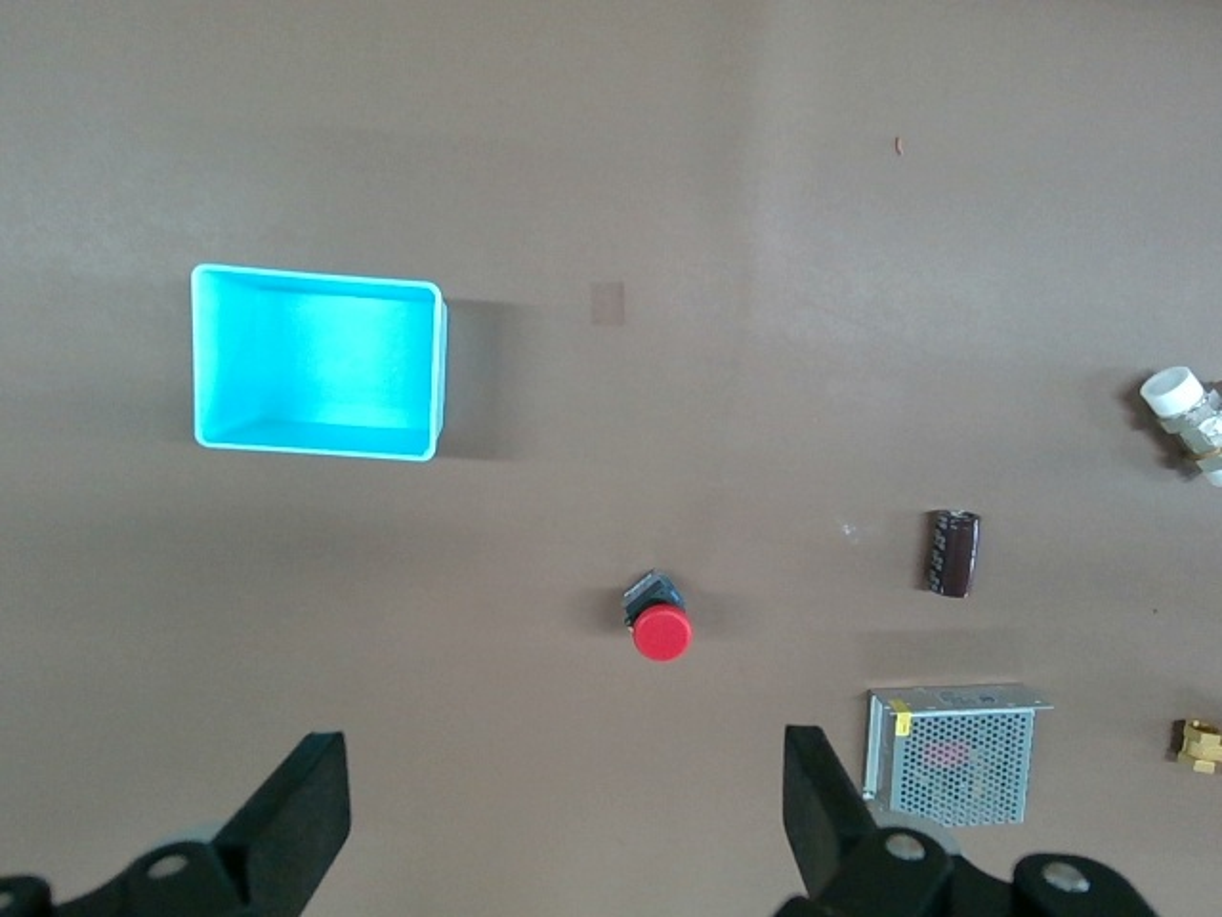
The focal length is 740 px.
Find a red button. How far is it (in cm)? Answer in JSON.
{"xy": [663, 629], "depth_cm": 48.8}
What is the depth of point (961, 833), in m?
0.613
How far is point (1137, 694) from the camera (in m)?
0.603
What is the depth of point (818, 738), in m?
0.140
